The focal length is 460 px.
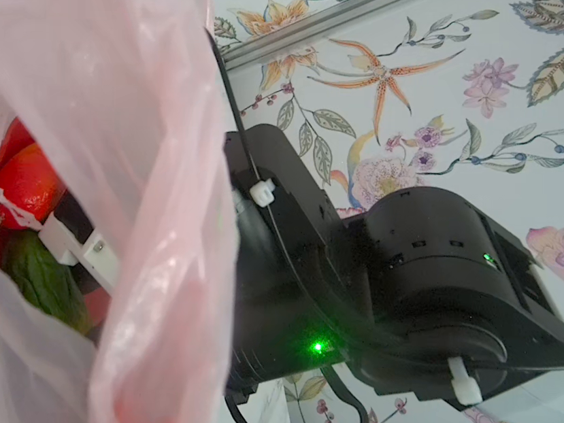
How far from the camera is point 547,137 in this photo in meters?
0.839

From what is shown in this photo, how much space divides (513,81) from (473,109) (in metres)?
0.068

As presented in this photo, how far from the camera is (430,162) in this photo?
87.7 cm

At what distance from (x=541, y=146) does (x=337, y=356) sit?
2.322ft

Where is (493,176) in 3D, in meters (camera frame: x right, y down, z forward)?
(0.315, -0.061, 0.850)

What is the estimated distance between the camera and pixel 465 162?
863mm

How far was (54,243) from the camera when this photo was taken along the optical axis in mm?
270

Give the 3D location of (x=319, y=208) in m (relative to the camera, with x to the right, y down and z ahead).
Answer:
(0.015, -0.003, 0.238)

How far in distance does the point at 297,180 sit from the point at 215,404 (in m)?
0.150

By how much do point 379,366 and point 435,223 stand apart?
6.8 centimetres

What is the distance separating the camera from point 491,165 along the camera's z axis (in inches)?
33.54

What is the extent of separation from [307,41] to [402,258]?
801 millimetres

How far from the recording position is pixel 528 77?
85.5 centimetres

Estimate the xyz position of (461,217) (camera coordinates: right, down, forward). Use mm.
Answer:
(81, 0, 259)

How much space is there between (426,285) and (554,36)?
78.2 cm

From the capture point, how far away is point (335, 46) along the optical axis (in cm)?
94.9

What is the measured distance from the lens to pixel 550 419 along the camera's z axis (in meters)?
0.269

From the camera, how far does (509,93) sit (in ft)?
2.818
